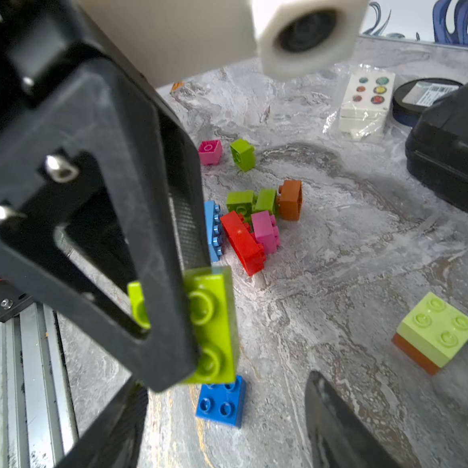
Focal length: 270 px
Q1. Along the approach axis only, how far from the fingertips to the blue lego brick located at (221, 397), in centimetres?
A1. 6.9 cm

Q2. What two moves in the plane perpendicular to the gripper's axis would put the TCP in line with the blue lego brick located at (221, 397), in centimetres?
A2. left 0.6 cm, down 10.7 cm

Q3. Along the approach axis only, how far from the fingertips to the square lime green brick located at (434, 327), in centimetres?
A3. 7.4 cm

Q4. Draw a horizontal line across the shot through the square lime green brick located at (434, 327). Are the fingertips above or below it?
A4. below

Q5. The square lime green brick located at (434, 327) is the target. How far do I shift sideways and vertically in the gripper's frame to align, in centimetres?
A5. right 13.9 cm, down 4.4 cm

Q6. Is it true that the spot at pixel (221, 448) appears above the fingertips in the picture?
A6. no

